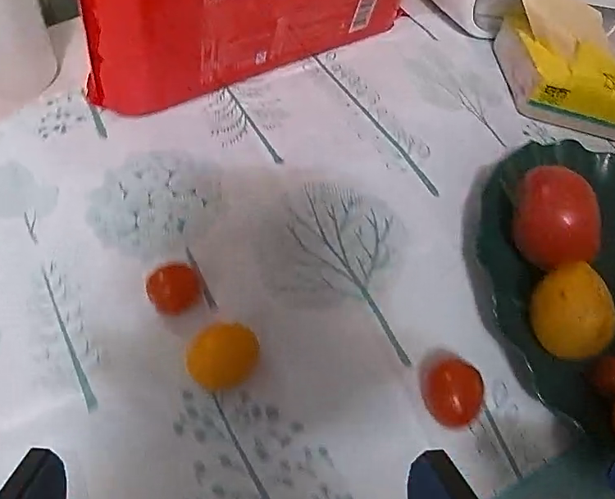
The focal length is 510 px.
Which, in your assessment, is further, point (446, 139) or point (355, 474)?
point (446, 139)

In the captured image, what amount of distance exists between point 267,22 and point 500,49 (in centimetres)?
23.5

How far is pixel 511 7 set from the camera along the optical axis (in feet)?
1.37

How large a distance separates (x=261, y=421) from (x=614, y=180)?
331mm

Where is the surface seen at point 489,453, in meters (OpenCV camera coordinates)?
(0.104, 0.107, 0.249)

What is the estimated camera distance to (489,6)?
0.43m

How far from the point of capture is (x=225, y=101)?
365mm

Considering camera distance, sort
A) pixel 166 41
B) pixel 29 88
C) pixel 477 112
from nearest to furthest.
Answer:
pixel 166 41
pixel 29 88
pixel 477 112

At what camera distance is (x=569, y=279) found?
0.835ft

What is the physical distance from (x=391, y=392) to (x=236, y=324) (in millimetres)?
91

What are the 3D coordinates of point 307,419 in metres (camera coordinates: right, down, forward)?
(0.001, 0.086, 0.248)

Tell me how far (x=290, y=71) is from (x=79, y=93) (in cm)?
16.9

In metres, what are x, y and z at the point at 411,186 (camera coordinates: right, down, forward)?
(0.071, -0.044, 0.339)

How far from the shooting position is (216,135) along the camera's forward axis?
13.57 inches

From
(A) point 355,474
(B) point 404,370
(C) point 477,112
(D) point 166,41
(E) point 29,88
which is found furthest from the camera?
(C) point 477,112

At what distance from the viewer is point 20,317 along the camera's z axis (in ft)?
0.84

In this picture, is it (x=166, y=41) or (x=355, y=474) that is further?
(x=166, y=41)

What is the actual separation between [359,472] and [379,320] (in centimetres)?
8.6

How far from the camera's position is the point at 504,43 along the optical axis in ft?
1.39

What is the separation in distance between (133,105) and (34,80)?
10.0 cm

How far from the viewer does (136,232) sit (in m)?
0.29

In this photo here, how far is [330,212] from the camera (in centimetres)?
31.9
